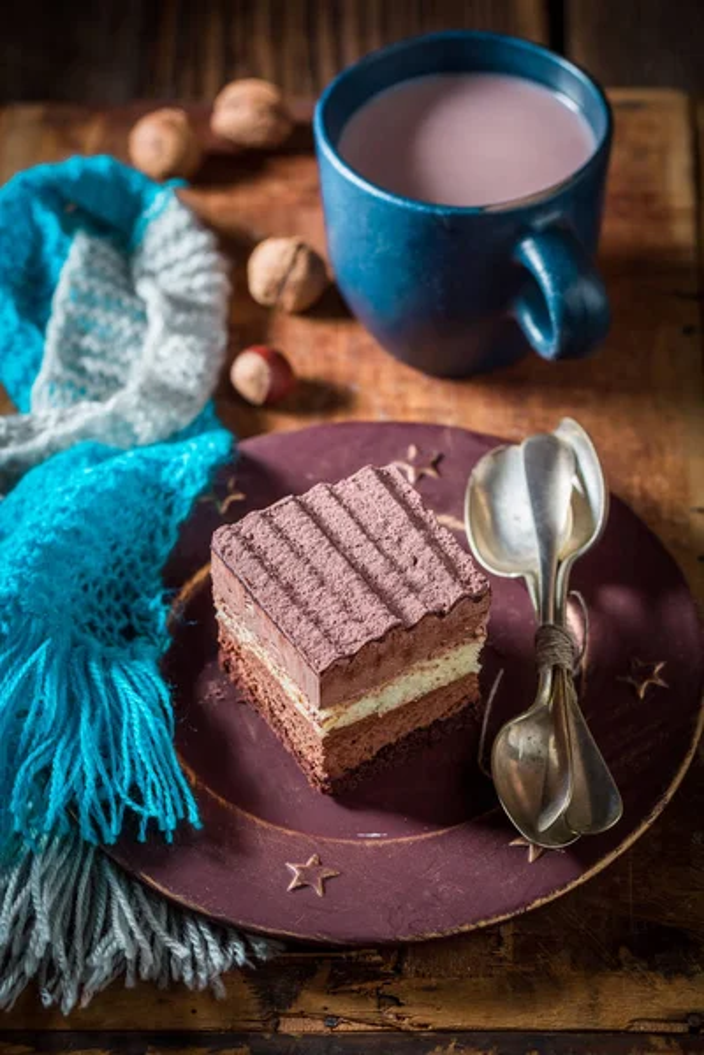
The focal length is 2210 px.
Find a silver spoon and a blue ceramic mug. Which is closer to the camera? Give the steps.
Silver spoon: at (585, 749), depth ≈ 60.1 cm
Blue ceramic mug: at (467, 250), depth ≈ 66.8 cm
Comparison: 60.1 < 66.8
Closer: silver spoon
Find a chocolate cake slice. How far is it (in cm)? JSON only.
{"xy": [351, 623], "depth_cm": 58.4}
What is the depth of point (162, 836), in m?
0.598
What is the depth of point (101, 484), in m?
0.667
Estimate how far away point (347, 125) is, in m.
0.712
